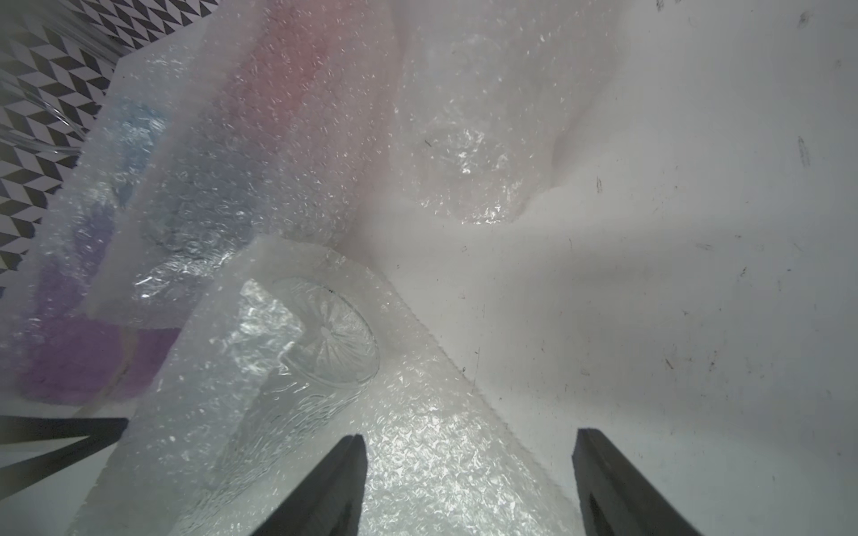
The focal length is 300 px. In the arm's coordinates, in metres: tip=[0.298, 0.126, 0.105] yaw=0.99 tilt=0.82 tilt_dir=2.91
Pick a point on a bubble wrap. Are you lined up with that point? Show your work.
Bubble wrap: at (216, 192)
Where the gripper would land if lowered straight down: (498, 413)
Gap right in the image: about -0.172 m
Gap up in the image: about 0.130 m
Image right, in the arm's axes = (cos(yaw), sin(yaw)) = (cos(0.99), sin(0.99)) = (0.549, 0.836)
Image up, in the arm's axes = (-sin(yaw), cos(yaw)) = (-0.836, 0.549)
Move = gap right * image right + gap up * image up = -0.172 * (0.549, 0.836) + 0.130 * (-0.836, 0.549) = (-0.203, -0.072) m
New position = tip + move = (0.298, 0.126) + (-0.203, -0.072) = (0.095, 0.054) m
Distance to move = sqrt((-0.203)^2 + (-0.072)^2) = 0.215 m
Lined up (within 0.02 m)? 0.215 >= 0.02, so no
